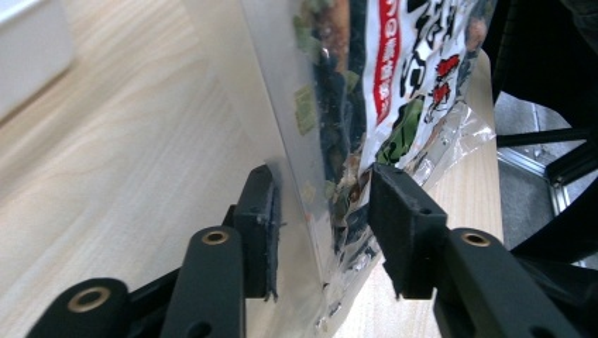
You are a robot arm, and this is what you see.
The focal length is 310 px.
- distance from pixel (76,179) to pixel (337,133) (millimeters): 134
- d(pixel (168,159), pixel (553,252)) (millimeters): 426
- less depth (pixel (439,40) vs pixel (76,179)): pixel (439,40)
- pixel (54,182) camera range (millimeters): 147
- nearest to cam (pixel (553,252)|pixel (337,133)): pixel (337,133)
